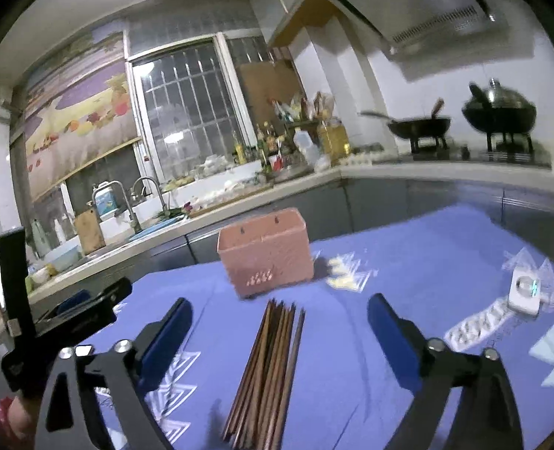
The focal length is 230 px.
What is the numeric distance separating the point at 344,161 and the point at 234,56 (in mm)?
1277

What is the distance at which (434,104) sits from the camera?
0.857m

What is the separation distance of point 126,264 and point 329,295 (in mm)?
831

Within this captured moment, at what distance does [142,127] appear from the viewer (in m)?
1.258

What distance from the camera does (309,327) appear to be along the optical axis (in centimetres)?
30.1

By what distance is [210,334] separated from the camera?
0.336 meters

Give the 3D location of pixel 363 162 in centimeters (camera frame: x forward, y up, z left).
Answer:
(104.2, 31.2, -42.3)

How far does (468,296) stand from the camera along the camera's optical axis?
231 mm

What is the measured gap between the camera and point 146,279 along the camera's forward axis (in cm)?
67.4

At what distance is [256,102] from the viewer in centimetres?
145.9

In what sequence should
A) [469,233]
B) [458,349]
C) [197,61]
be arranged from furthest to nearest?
[197,61], [469,233], [458,349]

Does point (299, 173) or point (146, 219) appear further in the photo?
point (146, 219)

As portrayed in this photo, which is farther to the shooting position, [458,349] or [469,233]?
[469,233]

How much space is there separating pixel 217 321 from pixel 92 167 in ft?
4.989

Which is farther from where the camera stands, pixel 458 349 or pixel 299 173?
pixel 299 173

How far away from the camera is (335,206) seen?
106.9cm

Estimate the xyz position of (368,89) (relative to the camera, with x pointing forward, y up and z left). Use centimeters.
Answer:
(113.2, 83.7, -55.0)

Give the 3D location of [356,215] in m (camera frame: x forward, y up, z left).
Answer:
(1.058, 0.050, -0.385)

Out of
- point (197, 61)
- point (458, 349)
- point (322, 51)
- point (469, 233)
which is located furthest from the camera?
point (197, 61)

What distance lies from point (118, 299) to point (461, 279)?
450 mm

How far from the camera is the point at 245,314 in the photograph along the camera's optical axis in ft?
1.220

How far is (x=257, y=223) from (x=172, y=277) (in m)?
0.358

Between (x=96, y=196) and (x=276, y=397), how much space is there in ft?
4.952
